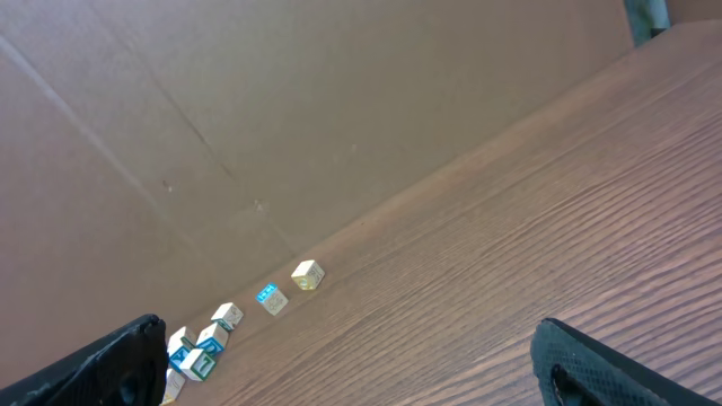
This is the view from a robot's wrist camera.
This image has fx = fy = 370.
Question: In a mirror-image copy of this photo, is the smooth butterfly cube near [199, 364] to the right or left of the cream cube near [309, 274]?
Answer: right

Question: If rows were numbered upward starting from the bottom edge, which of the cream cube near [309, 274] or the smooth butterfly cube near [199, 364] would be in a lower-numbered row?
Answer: the smooth butterfly cube

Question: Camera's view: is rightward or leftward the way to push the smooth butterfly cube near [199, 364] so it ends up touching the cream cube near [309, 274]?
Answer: rightward

